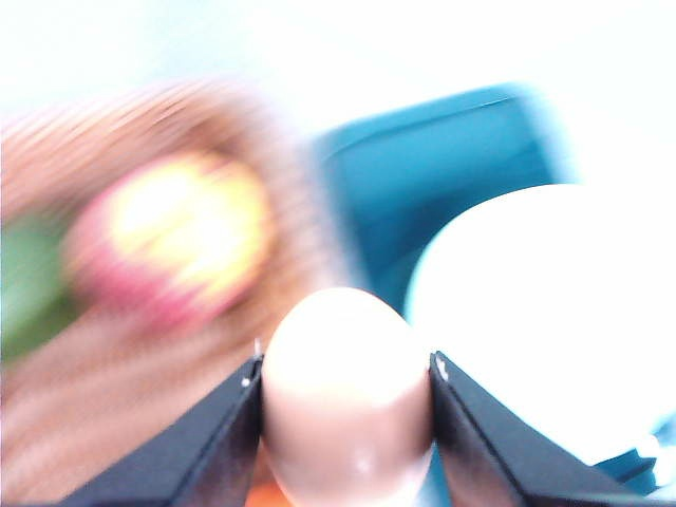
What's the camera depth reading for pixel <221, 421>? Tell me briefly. The camera is separated from pixel <221, 421> by 9.1 cm.
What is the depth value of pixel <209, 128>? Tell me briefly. Judging by eye, pixel <209, 128> is 24.1 cm from the camera.
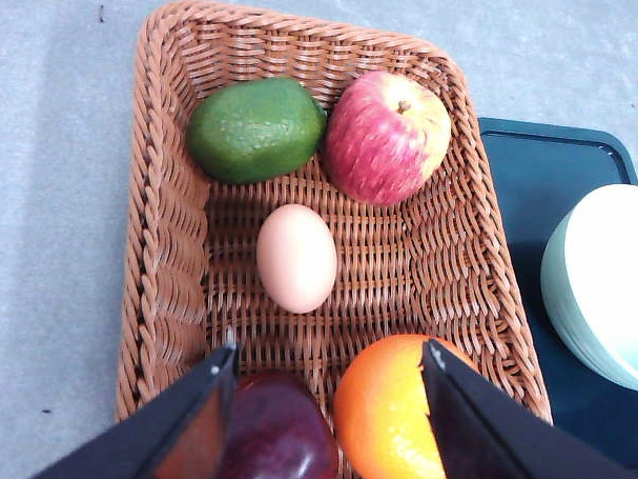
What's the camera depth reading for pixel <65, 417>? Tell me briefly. The camera is separated from pixel <65, 417> by 23.7 cm.
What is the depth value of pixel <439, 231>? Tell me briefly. Judging by eye, pixel <439, 231> is 29.6 cm from the camera.
